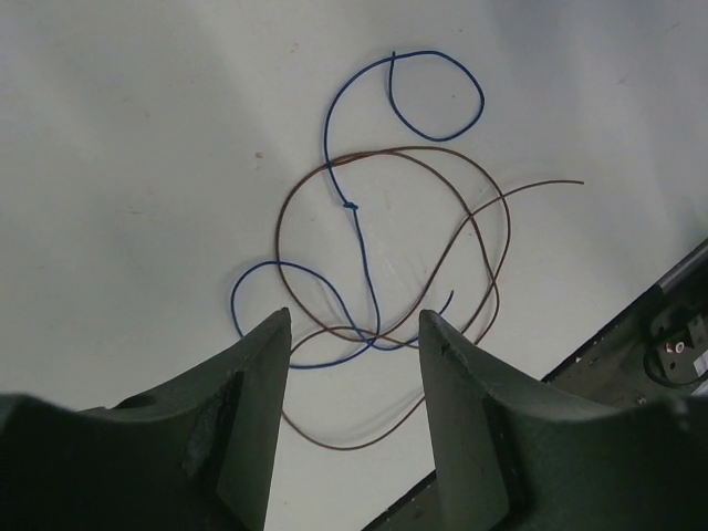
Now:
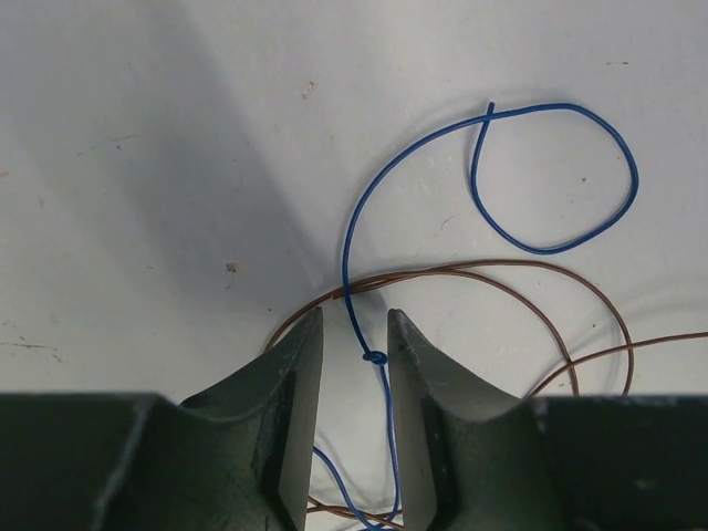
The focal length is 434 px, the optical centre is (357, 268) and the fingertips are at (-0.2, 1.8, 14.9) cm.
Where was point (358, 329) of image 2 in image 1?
[338, 187]
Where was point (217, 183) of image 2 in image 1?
[247, 102]
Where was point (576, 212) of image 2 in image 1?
[453, 116]
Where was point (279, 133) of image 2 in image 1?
[280, 71]
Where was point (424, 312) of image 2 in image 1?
[375, 181]
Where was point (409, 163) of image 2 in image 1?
[355, 86]
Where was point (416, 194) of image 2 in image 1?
[360, 106]
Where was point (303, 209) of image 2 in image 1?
[298, 116]
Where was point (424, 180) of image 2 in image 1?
[363, 98]
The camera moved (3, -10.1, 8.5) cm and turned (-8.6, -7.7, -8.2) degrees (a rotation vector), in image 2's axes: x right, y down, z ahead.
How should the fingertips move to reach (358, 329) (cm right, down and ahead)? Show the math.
Same point in image 1: (338, 187)
Lens distortion: small
Without the rotation = (338, 187) rotated by (8.6, 7.7, 8.2) degrees = (414, 119)
Shift in y = 119 - 329 = -210 px
Pixels from centre = 119 - 268 = -149 px
Depth = (focal length * move down - pixels from centre * move ahead) / shift = (434 * (-10.1) - (-149) * 8.5) / (-210) = (-4383.4 - (-1266.5)) / (-210) = -3116.9 / (-210) = 14.8 cm
Right of the camera = (x - centre x) * depth / focal length = (358 - 357) * 14.8 / 434 = 0.0 cm
Down from the camera = (y - centre y) * depth / focal length = (329 - 268) * 14.8 / 434 = 2.1 cm
From the fingertips = (right, down, depth) - fingertips = (0.0, 2.1, 14.8) - (-0.2, 1.8, 14.9) = (0.2, 0.3, -0.1) cm
Between the fingers? yes
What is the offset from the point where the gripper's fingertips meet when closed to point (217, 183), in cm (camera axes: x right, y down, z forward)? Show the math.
Same point in image 1: (247, 102)
Lens distortion: small
Without the rotation = (247, 102) rotated by (8.6, 7.7, 8.2) degrees = (332, 16)
Shift in y = 16 - 183 = -167 px
Pixels from centre = 16 - 268 = -252 px
Depth = (focal length * move down - pixels from centre * move ahead) / shift = (434 * (-10.1) - (-252) * 8.5) / (-167) = (-4383.4 - (-2142)) / (-167) = -2241.4 / (-167) = 13.4 cm
Right of the camera = (x - centre x) * depth / focal length = (217 - 357) * 13.4 / 434 = -4.3 cm
Down from the camera = (y - centre y) * depth / focal length = (183 - 268) * 13.4 / 434 = -2.6 cm
From the fingertips = (right, down, depth) - fingertips = (-4.3, -2.6, 13.4) - (-0.2, 1.8, 14.9) = (-4.1, -4.4, -1.5) cm
Between the fingers? no
